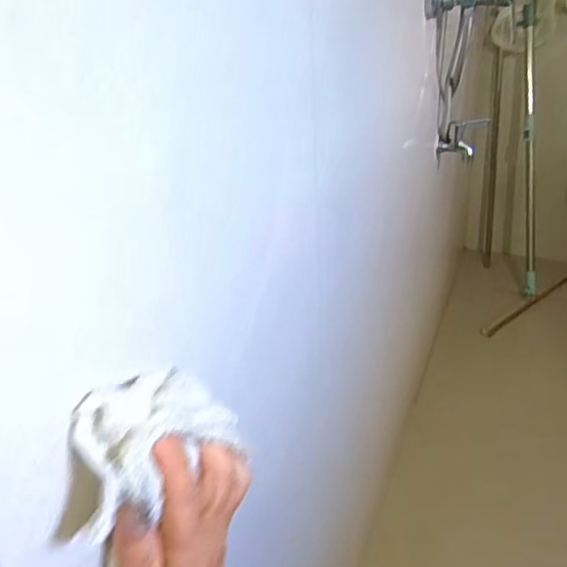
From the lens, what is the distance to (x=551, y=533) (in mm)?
1431

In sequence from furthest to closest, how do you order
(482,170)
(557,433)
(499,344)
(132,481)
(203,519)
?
(482,170) > (499,344) > (557,433) > (203,519) > (132,481)

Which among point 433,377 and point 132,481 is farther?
point 433,377

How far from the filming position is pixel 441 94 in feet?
3.48

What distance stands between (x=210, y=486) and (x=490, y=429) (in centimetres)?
146.8

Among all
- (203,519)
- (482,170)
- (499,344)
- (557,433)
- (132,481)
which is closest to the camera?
(132,481)

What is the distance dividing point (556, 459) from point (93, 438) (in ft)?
4.82

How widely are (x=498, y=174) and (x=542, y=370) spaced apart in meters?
0.62

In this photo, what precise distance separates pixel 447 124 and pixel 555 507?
1.00m

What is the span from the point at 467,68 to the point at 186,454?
5.668 feet

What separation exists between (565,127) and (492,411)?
0.84 m

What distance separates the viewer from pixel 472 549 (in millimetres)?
1578

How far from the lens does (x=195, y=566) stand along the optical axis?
29.4 cm

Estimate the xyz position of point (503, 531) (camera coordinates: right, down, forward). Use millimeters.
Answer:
(590, 663, 1532)

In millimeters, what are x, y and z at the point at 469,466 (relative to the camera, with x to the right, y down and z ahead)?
(529, 521, 1627)

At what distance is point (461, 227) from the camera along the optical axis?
1.91m

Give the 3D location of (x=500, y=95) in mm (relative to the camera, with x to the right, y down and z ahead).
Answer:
(637, -553, 1684)

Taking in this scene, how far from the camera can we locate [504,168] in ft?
5.75

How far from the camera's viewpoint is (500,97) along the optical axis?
168.5 cm

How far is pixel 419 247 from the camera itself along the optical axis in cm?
122.1

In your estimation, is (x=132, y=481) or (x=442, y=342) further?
(x=442, y=342)

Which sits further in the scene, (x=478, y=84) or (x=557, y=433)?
(x=478, y=84)

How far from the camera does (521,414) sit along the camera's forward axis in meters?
1.54
